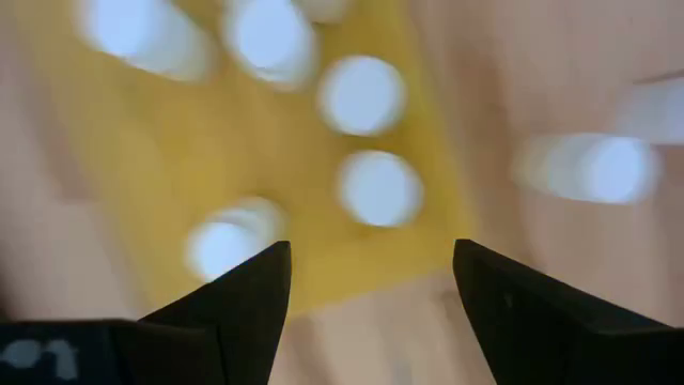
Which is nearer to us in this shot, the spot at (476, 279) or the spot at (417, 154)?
the spot at (476, 279)

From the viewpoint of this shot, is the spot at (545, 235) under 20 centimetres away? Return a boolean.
false

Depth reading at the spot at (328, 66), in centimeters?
23.7 centimetres

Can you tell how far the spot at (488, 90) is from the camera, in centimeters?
23.9 centimetres

